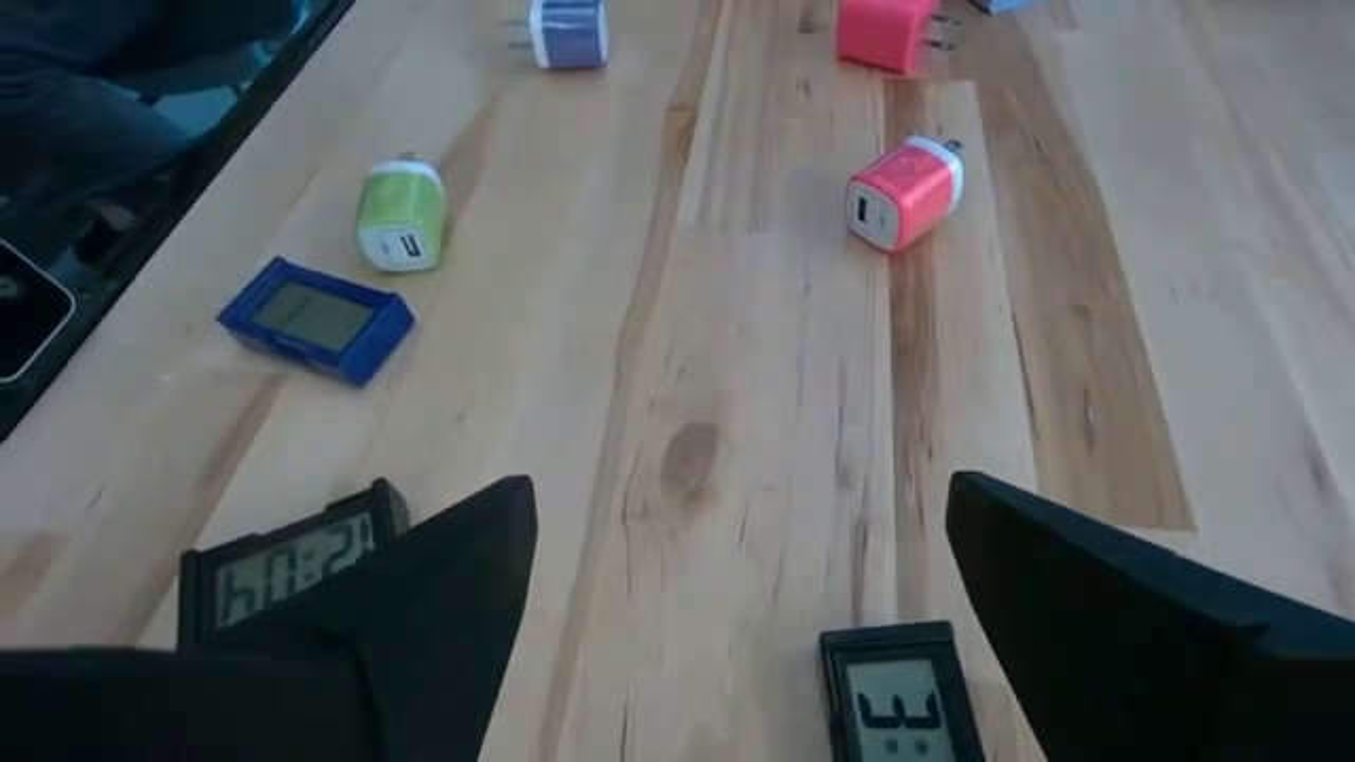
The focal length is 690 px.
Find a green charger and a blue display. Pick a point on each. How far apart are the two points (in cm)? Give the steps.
Green charger: at (399, 216), depth ≈ 26.4 cm
Blue display: at (318, 318), depth ≈ 25.6 cm
Offset in the image plane ≈ 4.8 cm
Depth offset = 26.4 - 25.6 = 0.8 cm
Straight-line distance = √(offset in the image plane² + depth offset²) = √(4.8² + 0.8²) = 4.9 cm
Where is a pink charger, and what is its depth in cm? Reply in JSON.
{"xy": [902, 191], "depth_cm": 25.3}
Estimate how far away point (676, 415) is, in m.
0.238
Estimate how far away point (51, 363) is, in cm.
26.2
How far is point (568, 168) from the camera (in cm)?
31.7
